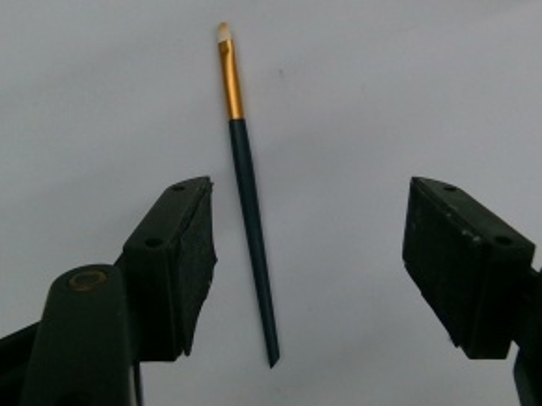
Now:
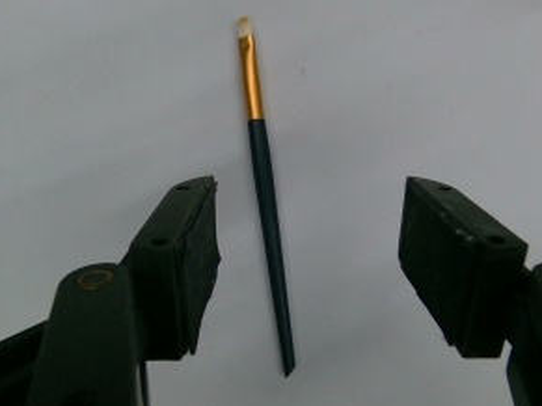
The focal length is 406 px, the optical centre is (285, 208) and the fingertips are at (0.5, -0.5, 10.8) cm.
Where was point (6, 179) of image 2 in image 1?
[3, 187]
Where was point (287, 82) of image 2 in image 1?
[266, 84]
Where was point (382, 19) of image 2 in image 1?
[356, 21]
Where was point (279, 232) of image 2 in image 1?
[263, 233]
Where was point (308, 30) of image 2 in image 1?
[284, 34]
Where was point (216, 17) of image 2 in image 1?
[200, 26]
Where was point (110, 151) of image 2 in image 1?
[102, 157]
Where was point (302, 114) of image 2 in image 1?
[284, 115]
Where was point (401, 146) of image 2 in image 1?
[385, 147]
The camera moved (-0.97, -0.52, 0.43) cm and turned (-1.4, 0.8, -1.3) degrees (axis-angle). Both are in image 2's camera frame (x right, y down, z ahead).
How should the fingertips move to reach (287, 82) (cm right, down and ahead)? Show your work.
Same point in image 1: (266, 84)
Lens distortion: small
Corrected for the turn = (266, 84) rotated by (1.4, -0.8, 1.3) degrees = (263, 73)
Disparity in x = 263 − 287 = -24 px
Pixels from centre = 263 − 285 = -22 px
Depth = (focal length × move right − pixels from centre × move ahead) ÷ disparity = (406 × (-0.97) − (-22) × 0.43) ÷ (-24) = (-393.82 − (-9.46)) ÷ (-24) = -384.36 ÷ (-24) = 16.0 cm
Right of the camera = (x − centre x) × depth ÷ focal length = (287 − 285) × 16.0 ÷ 406 = 0.1 cm
Down from the camera = (y − centre y) × depth ÷ focal length = (82 − 208) × 16.0 ÷ 406 = -5.0 cm
Offset = (right, down, depth) − fingertips = (0.1, -5.0, 16.0) − (0.5, -0.5, 10.8) = (-0.4, -4.5, 5.2) cm
Is that point where the fingertips would close? no
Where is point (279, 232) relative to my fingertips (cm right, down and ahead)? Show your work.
Same point in image 1: (263, 233)
Lens distortion: small
Corrected for the turn = (263, 233) rotated by (1.4, -0.8, 1.3) degrees = (257, 223)
Disparity in x = 257 − 279 = -22 px
Pixels from centre = 257 − 285 = -28 px
Depth = (focal length × move right − pixels from centre × move ahead) ÷ disparity = (406 × (-0.97) − (-28) × 0.43) ÷ (-22) = (-393.82 − (-12.04)) ÷ (-22) = -381.78 ÷ (-22) = 17.4 cm
Right of the camera = (x − centre x) × depth ÷ focal length = (279 − 285) × 17.4 ÷ 406 = -0.3 cm
Down from the camera = (y − centre y) × depth ÷ focal length = (232 − 208) × 17.4 ÷ 406 = 1.0 cm
Offset = (right, down, depth) − fingertips = (-0.3, 1.0, 17.4) − (0.5, -0.5, 10.8) = (-0.8, 1.5, 6.6) cm
Is that point where the fingertips would close? no
